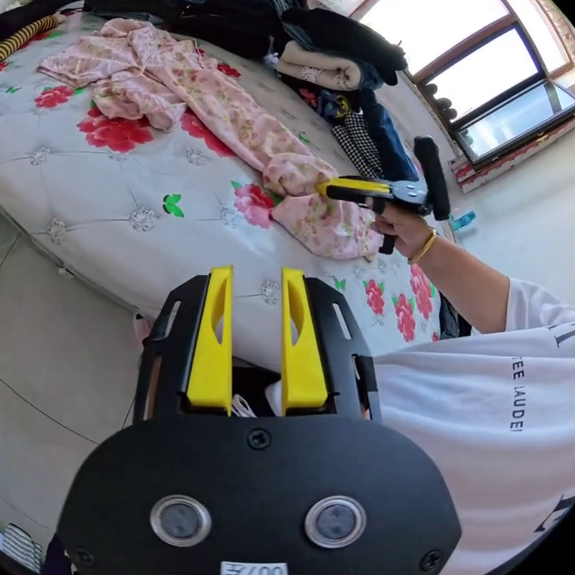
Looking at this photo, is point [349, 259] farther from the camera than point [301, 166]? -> yes
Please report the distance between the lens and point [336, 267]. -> about 44.4cm
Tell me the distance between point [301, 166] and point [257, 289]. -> about 23.2cm
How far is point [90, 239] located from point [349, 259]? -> about 47.4cm
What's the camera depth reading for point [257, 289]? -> about 31.5cm
